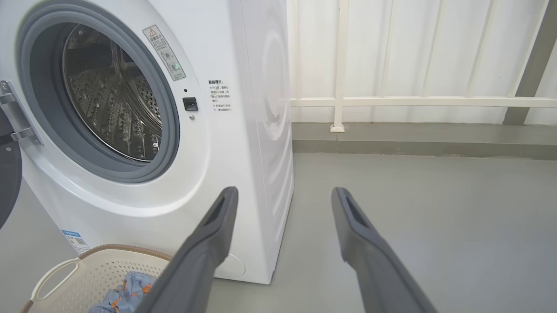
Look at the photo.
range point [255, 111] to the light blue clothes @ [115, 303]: 48.6 centimeters.
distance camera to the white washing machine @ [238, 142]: 37.4 centimeters.
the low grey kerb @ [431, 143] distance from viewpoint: 107.1 centimeters.
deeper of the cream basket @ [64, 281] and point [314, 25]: Point [314, 25].
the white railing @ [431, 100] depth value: 105.9 centimeters.
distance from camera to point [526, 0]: 84.9 centimeters.
